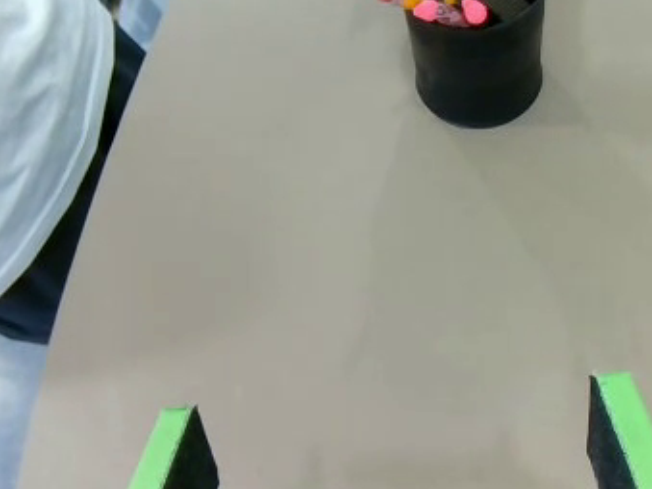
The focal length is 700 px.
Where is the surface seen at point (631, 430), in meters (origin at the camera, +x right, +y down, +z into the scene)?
(0.055, 0.034, 0.115)

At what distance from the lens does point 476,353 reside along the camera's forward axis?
1.226ft

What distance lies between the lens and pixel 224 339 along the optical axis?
0.41 metres

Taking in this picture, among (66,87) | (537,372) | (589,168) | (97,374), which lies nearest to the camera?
(537,372)

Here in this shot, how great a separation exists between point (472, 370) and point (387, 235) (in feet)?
0.31

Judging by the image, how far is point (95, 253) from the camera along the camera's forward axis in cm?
45.5

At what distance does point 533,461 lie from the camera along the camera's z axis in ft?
1.14

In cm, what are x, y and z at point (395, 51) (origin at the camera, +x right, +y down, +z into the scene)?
(4.5, -13.0, 45.5)

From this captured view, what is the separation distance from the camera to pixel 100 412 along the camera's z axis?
41.4cm

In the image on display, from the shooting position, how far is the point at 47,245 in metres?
0.63

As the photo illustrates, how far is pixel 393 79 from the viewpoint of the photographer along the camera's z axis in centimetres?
44.8

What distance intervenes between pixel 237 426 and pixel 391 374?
0.09 m

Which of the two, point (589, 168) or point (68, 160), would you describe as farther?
point (68, 160)

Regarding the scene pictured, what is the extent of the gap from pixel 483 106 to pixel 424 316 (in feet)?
0.42

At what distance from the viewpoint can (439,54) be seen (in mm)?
358

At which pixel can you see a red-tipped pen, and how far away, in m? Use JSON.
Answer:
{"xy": [422, 4], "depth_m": 0.327}

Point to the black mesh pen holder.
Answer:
[483, 45]

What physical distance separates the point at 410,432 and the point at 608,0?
31.4 centimetres

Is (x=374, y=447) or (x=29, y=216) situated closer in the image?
(x=374, y=447)
